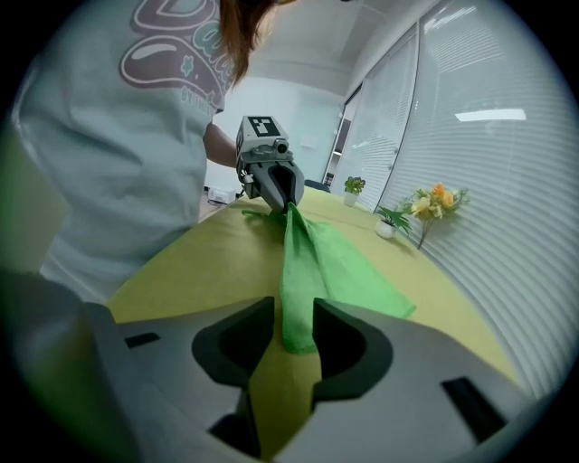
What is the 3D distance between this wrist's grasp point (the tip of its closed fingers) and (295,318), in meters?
0.034

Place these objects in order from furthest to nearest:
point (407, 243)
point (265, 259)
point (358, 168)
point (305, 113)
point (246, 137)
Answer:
1. point (305, 113)
2. point (358, 168)
3. point (407, 243)
4. point (246, 137)
5. point (265, 259)

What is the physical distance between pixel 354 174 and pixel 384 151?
0.399 meters

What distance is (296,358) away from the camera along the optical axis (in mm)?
89

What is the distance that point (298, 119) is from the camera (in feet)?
6.770

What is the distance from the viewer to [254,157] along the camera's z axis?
0.222m

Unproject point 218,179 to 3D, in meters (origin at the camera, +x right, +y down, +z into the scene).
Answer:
(-1.497, -1.080, 2.481)

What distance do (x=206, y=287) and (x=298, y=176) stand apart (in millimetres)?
223

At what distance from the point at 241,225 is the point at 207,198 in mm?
2668

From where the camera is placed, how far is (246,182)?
259mm

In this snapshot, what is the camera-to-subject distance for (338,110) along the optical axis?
1.919 metres

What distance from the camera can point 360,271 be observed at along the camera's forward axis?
181 millimetres

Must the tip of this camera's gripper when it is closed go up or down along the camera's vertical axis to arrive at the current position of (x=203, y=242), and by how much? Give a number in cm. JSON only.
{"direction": "up", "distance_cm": 3.9}

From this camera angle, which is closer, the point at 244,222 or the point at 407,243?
the point at 244,222

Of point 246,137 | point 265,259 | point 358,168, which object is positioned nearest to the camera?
point 265,259

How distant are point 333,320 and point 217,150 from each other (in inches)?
16.66

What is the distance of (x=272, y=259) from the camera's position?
0.171 m

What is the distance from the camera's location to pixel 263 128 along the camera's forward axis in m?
0.211

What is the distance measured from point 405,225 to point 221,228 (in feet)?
1.409

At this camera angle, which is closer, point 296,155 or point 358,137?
point 358,137

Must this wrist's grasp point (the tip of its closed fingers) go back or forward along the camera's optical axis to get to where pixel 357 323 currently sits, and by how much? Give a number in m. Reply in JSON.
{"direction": "back", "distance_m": 0.049}

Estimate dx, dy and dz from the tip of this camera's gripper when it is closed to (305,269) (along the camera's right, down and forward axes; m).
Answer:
(0.022, -0.013, 0.040)

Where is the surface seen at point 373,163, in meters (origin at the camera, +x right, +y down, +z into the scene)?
(0.556, -0.474, 0.795)

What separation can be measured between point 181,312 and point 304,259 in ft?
0.429

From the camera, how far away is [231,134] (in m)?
2.191

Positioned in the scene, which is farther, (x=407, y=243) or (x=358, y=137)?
(x=358, y=137)

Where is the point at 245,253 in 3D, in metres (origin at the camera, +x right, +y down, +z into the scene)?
(-0.059, 0.027, 0.168)
